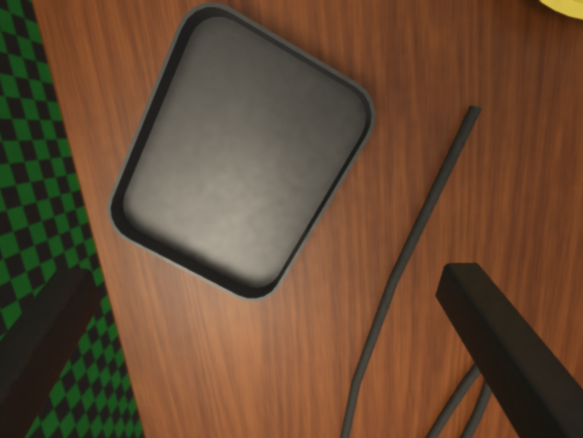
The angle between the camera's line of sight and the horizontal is 77 deg.
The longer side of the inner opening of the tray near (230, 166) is 0.103 m.
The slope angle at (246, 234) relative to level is 0 deg.
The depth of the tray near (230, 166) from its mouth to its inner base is 0.013 m.
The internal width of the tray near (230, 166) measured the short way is 0.084 m.
